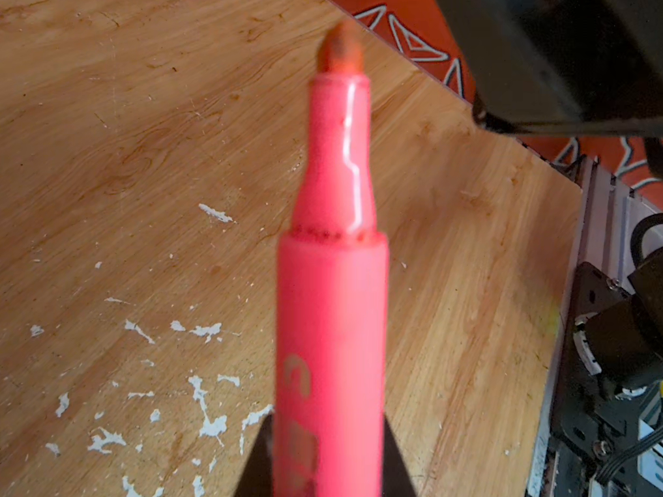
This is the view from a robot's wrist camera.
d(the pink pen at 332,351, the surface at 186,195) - 31.6 cm
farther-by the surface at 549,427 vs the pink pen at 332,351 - 31.7 cm
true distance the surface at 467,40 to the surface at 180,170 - 31.4 cm
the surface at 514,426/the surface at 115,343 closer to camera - the surface at 115,343
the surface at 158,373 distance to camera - 27.8 cm
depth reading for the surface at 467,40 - 7.9 cm
